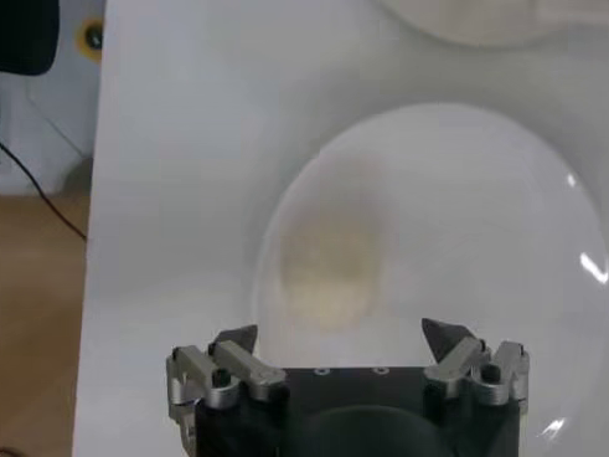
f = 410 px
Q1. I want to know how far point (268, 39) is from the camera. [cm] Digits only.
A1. 32.7

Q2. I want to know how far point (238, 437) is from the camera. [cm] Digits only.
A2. 13.3

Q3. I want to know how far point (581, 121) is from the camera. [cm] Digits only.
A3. 36.5

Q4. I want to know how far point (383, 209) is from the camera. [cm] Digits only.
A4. 33.1

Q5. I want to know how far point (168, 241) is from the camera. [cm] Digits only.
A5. 31.5

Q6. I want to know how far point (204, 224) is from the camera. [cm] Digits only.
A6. 31.8

